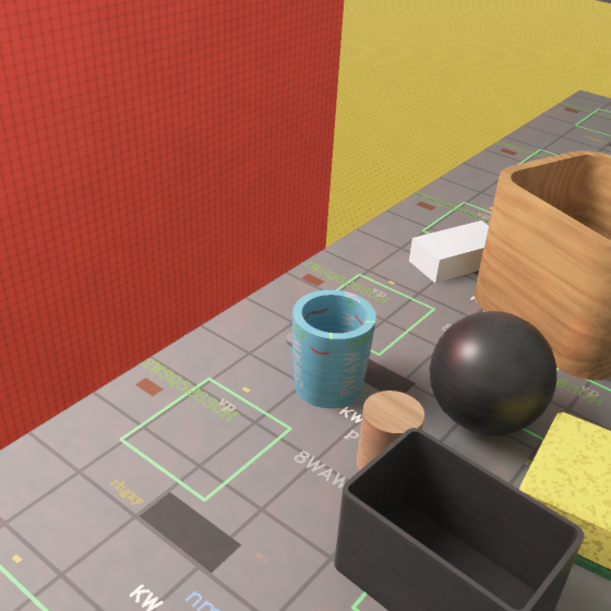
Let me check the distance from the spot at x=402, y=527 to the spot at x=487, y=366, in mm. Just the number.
89
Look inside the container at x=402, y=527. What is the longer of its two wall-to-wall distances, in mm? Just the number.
82
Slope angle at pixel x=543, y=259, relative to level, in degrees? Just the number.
90
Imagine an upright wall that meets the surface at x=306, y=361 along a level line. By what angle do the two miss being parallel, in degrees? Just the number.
3
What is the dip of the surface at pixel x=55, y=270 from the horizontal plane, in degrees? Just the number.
90
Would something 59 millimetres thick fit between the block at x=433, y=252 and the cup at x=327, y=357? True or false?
True
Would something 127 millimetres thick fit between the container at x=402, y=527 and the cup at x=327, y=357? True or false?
False
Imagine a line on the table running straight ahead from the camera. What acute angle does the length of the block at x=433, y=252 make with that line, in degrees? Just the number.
59
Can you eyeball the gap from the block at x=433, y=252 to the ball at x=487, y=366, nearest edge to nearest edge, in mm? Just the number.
104
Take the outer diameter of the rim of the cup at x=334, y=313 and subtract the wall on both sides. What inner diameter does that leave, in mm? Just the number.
36
